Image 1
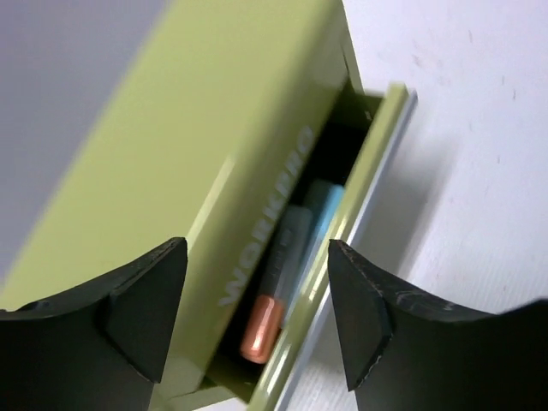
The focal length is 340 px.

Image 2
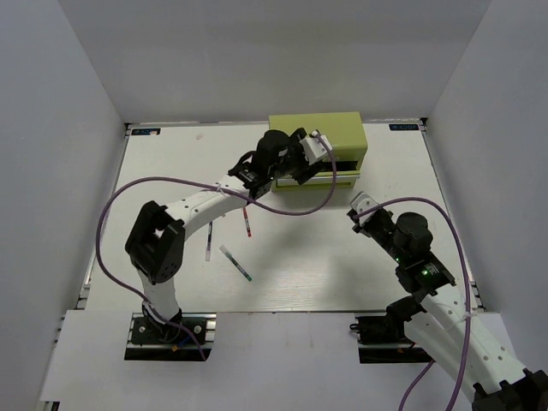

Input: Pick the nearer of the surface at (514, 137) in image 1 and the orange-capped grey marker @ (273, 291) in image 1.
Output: The orange-capped grey marker @ (273, 291) in image 1 is nearer.
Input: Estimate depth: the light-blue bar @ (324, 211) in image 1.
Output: Somewhere near 26.7cm.
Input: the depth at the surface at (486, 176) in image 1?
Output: The camera is 32.3cm from the surface at (486, 176) in image 1.
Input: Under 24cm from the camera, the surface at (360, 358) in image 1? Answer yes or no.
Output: yes
